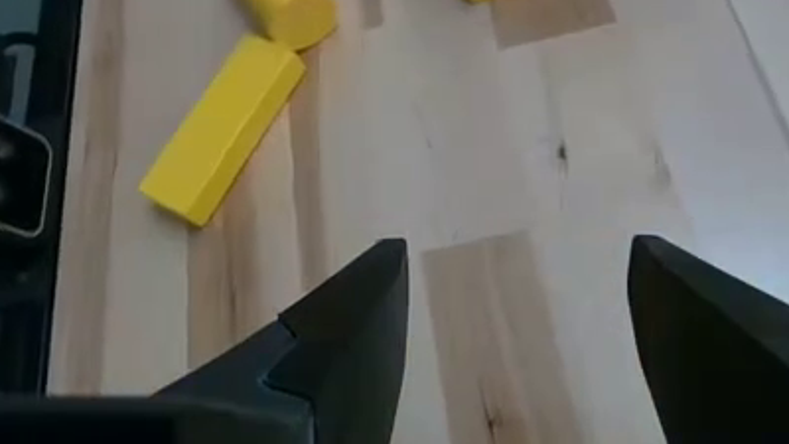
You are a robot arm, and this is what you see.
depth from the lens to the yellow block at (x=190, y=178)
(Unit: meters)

0.232 m

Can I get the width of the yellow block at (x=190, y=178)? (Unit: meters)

0.028 m

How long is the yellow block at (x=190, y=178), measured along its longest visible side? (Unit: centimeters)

7.4 cm

